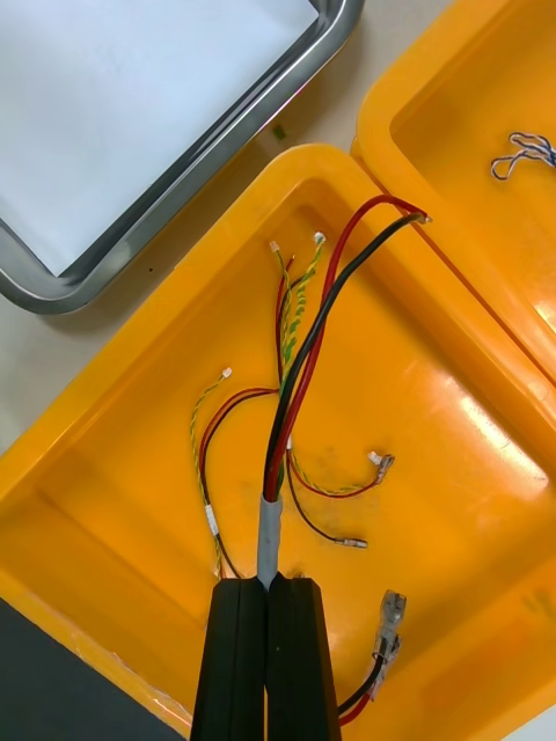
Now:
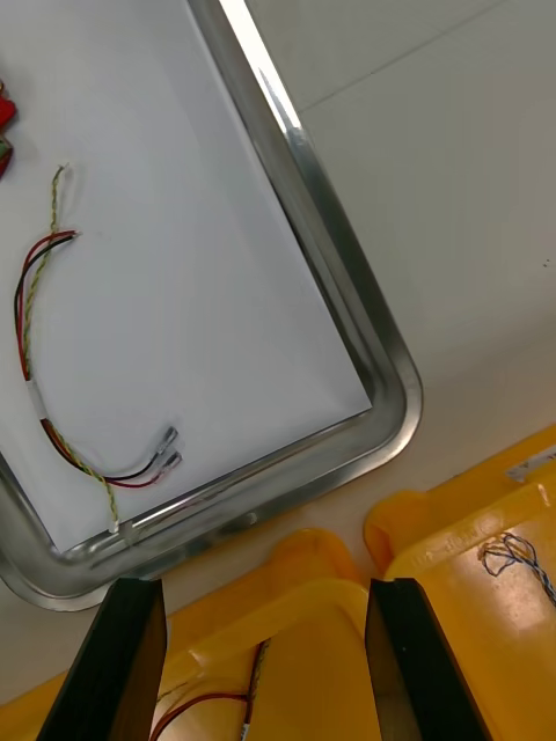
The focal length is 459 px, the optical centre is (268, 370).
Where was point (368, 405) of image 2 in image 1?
[316, 15]
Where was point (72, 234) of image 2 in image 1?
out of view
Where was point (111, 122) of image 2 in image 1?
out of view
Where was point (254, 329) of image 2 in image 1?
out of view
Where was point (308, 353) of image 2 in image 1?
out of view
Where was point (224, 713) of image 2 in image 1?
[263, 415]
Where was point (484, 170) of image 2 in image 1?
out of view
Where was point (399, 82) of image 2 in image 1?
out of view
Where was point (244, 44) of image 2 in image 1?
out of view
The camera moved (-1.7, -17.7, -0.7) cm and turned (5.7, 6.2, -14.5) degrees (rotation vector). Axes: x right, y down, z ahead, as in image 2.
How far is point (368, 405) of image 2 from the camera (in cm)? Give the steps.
In image 1: (316, 15)
Lens distortion: too large to triangulate
Depth by eye ≈ 27.1 cm
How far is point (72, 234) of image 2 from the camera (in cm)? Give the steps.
In image 1: out of view, so can't triangulate
Depth by eye ≈ 25.2 cm
